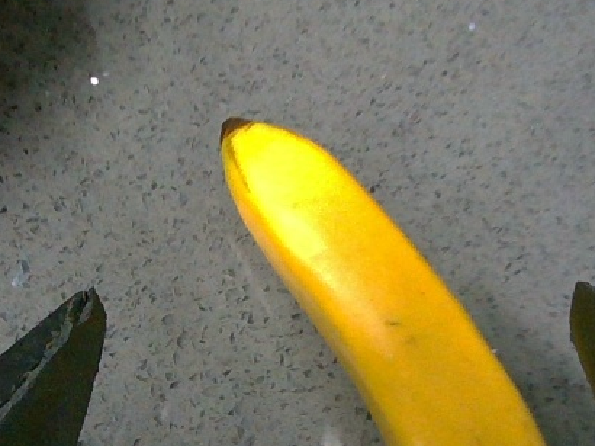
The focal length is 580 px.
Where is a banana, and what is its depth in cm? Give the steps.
Position in the image: (373, 311)
Edges: (336, 352), (447, 288)
Size in pixels = sqrt((447 - 336)^2 + (352 - 288)^2) = 128 px
True size ≈ 3.3 cm
Distance = focal length * true size / size in pixels = 580 * 3.3 / 128 = 15.0 cm
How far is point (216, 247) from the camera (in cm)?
18.4
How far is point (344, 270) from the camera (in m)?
0.15
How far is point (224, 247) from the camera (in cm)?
18.5
